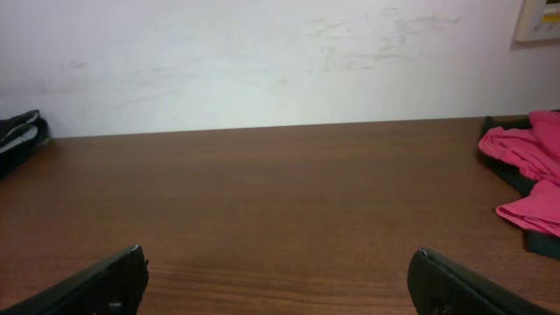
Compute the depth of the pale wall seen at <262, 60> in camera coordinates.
571 millimeters
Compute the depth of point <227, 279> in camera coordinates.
294 millimeters
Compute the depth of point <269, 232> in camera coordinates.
349 millimeters
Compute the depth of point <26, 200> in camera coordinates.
474 millimeters
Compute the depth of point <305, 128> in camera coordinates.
610 millimeters
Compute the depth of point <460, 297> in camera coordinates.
69 millimeters
